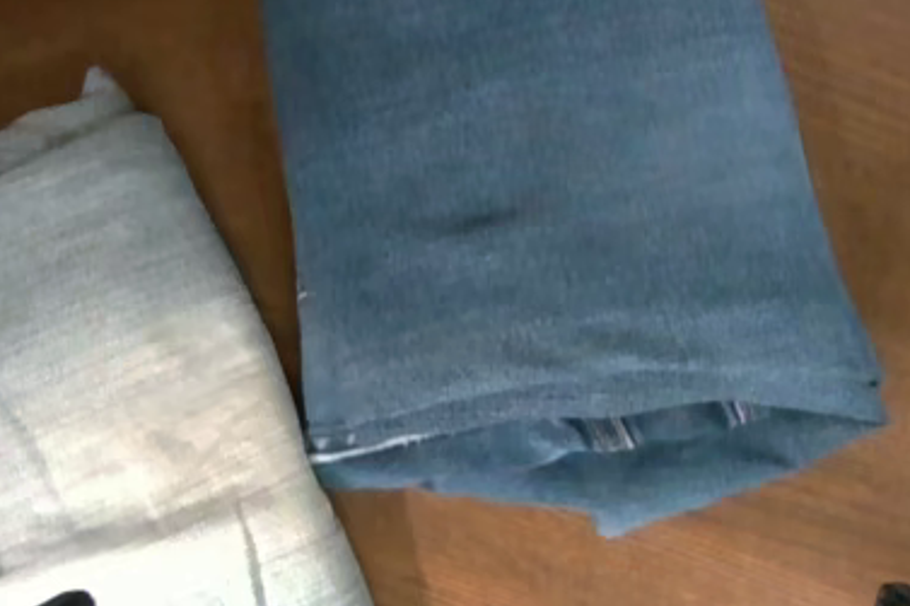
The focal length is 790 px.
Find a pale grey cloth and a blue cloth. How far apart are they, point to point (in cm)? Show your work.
Pale grey cloth: pixel (51, 438), depth ≈ 26.5 cm
Blue cloth: pixel (590, 348), depth ≈ 25.1 cm
Offset across the image ≈ 18.3 cm
Depth offset = 26.5 - 25.1 = 1.4 cm
Distance = √(offset across the image² + depth offset²) = √(18.3² + 1.4²) = 18.4 cm
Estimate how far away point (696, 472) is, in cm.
28.5
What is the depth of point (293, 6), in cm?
27.5
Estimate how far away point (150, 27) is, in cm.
33.4
